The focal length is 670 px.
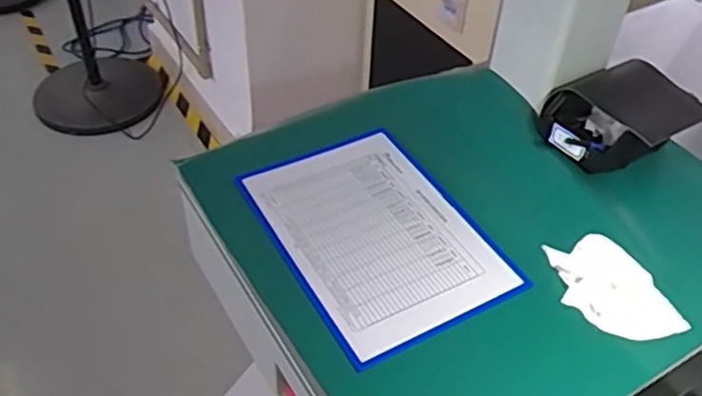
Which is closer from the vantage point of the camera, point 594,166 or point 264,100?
point 594,166

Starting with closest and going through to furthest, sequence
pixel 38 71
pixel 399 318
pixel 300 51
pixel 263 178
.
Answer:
pixel 399 318 → pixel 263 178 → pixel 300 51 → pixel 38 71

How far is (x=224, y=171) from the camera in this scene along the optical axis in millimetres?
816

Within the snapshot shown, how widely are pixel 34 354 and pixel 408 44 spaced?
1.079 metres

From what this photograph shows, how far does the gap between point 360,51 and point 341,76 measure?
77 millimetres

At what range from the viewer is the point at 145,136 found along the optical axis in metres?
1.982

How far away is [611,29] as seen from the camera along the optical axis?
2.816 ft

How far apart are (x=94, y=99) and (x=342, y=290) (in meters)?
1.569

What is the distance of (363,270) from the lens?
727mm

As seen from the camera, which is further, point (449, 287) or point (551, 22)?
point (551, 22)

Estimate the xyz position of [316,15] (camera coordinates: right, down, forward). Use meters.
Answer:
(-0.081, -0.425, 1.556)

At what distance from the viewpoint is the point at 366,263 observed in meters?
0.734

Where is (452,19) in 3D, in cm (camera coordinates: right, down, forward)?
(20.2, -35.5, 132.9)

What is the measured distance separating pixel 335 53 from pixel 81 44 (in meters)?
0.982

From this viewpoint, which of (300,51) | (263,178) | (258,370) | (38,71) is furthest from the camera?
(38,71)

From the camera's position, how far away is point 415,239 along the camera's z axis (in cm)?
76.3

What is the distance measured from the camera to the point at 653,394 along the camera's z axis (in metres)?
0.632

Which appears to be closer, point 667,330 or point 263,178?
point 667,330

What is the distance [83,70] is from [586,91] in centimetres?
168.4

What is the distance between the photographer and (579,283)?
72.1 cm

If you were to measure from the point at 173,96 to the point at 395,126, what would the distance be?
1.247 metres

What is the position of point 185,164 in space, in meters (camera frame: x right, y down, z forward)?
(-0.209, -0.042, 0.838)

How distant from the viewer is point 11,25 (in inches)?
86.04
